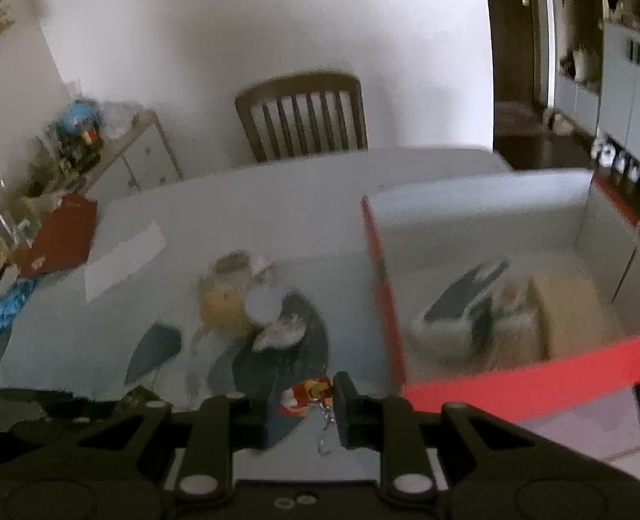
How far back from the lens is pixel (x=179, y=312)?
43.3 cm
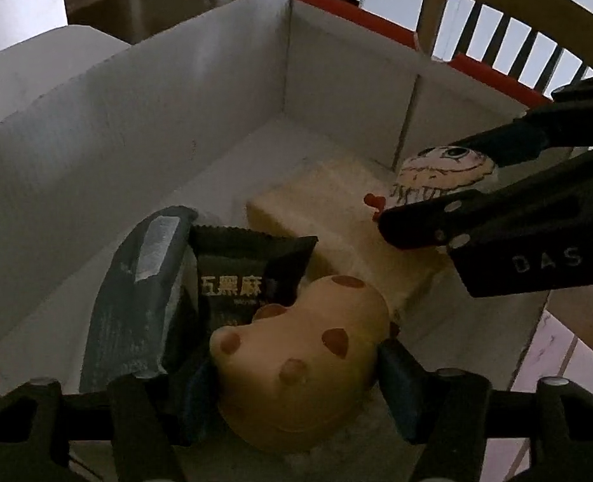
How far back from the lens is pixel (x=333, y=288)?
16.3 cm
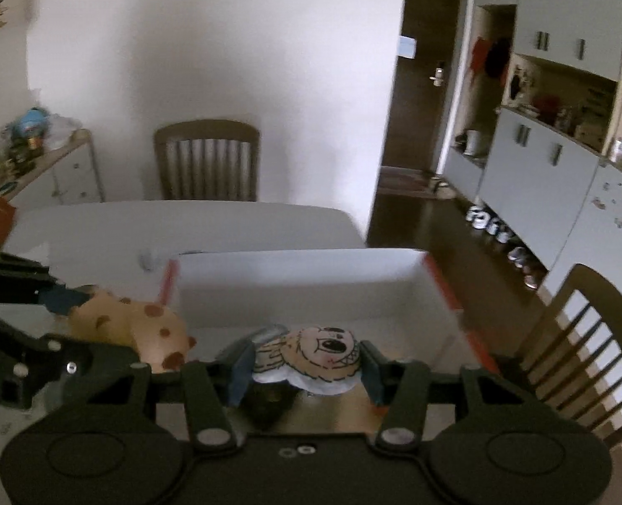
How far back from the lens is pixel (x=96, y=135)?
105.9 cm
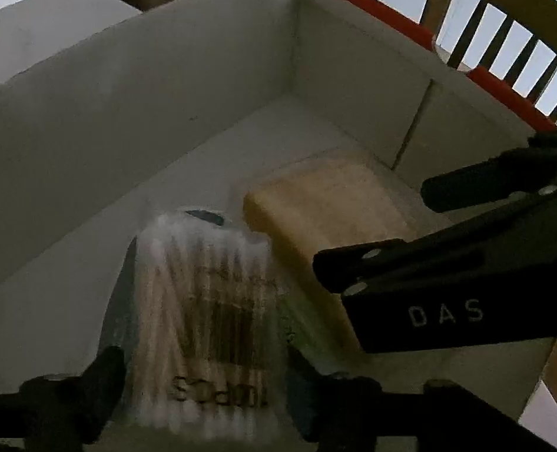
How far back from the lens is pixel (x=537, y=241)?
8.9 cm
